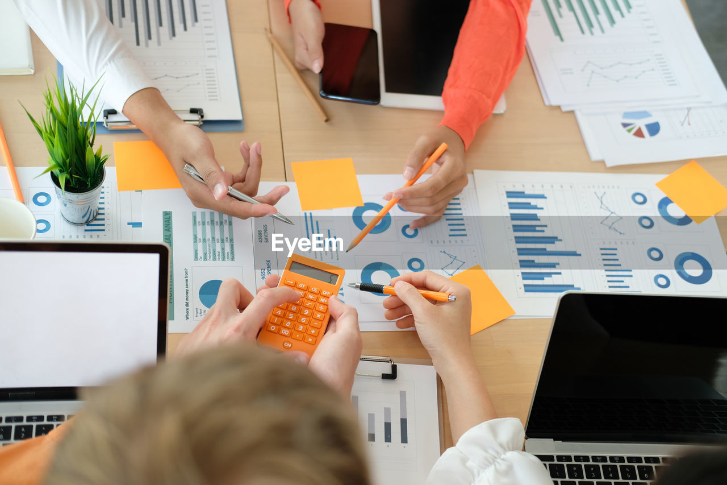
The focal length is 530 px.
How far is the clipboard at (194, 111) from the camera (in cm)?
94.0
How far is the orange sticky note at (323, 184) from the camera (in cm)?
94.1
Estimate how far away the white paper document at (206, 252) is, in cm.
84.0
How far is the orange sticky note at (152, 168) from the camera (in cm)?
89.5
